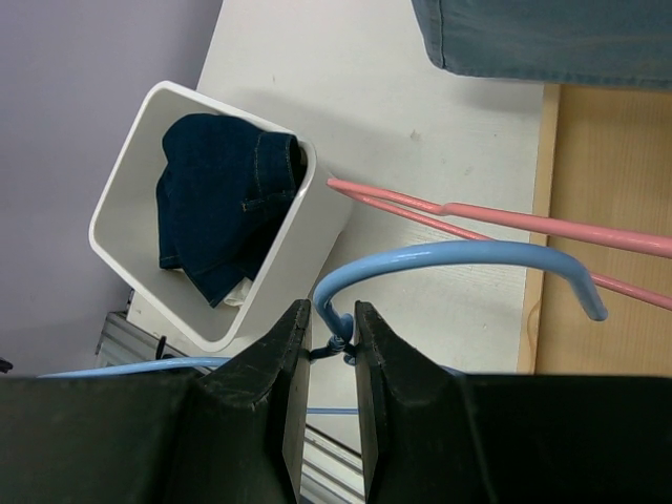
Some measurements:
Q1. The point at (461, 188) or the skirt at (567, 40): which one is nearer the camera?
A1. The skirt at (567, 40)

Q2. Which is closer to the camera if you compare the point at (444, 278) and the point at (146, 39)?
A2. The point at (444, 278)

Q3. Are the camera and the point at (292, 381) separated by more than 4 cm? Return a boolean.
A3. True

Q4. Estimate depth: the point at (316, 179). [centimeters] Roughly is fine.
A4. Approximately 47 cm

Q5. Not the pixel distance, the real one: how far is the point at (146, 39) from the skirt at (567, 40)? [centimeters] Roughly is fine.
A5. Approximately 72 cm

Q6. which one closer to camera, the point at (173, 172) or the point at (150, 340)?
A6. The point at (173, 172)

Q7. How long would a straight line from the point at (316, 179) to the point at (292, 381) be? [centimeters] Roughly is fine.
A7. Approximately 40 cm

